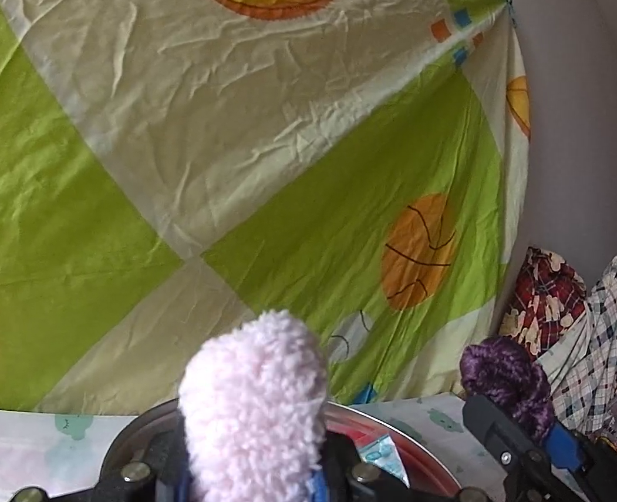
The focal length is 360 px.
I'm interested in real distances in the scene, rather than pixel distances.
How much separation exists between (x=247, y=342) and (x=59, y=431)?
296 millimetres

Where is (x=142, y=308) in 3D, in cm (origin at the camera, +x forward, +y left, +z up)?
(29.7, 15.0, -5.0)

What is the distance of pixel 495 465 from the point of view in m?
0.364

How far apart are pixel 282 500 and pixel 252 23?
0.342m

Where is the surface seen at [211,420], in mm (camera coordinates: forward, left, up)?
(78, 23, -41)

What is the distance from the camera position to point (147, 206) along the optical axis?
0.878ft

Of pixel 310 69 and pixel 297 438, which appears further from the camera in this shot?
pixel 310 69

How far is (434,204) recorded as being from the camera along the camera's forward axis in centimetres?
45.8

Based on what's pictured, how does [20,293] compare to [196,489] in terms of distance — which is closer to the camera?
[196,489]

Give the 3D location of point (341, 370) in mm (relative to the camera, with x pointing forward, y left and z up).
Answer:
(443, -46, -151)

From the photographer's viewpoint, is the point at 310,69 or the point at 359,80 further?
the point at 359,80

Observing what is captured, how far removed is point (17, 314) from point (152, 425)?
15.1 cm

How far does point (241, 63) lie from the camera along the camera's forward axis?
0.282 meters

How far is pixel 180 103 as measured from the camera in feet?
0.857

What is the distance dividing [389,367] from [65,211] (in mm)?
446

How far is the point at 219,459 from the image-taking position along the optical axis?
70 millimetres

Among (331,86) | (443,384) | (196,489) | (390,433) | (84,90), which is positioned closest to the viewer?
(196,489)

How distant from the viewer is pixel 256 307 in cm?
37.2

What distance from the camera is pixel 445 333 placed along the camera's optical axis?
1.737ft

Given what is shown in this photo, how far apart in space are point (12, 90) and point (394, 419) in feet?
1.831

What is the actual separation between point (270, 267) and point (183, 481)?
0.995ft

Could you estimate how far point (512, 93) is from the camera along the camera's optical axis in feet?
1.729

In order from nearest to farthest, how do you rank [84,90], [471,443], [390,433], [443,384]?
[84,90] < [390,433] < [471,443] < [443,384]
